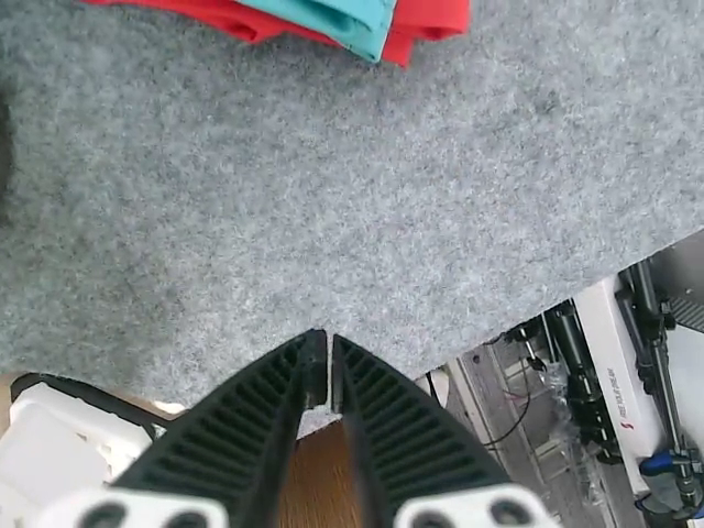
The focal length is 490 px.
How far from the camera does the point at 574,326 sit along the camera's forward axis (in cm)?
103.7

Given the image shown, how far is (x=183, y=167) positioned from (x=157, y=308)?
0.205ft

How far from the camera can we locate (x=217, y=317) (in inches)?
8.85

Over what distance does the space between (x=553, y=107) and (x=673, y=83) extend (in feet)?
0.221

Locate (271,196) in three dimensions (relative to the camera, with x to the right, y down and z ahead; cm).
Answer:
(-4.0, -3.0, 21.8)

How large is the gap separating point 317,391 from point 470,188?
14.8cm

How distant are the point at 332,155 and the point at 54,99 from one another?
0.109 meters

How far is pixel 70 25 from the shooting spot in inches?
7.25

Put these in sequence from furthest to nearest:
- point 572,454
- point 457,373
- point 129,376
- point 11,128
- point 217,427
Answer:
point 572,454
point 457,373
point 129,376
point 11,128
point 217,427

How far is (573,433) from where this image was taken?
4.003 ft

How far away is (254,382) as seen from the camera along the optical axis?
4.30 inches

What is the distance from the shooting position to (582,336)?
1.052m

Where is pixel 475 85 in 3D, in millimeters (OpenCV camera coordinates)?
(52, -82, 227)

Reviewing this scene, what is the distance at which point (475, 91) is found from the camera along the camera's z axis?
228 mm

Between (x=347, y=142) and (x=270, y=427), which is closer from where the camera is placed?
(x=270, y=427)

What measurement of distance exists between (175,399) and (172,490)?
0.165m

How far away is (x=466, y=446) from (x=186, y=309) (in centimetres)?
16.2

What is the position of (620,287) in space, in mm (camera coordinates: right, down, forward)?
(497, 44, 959)

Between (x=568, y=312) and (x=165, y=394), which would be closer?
(x=165, y=394)

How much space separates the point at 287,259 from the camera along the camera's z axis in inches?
8.90

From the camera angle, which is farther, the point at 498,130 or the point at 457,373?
the point at 457,373

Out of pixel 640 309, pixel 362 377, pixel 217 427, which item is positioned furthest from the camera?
pixel 640 309

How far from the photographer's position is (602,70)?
0.786 ft
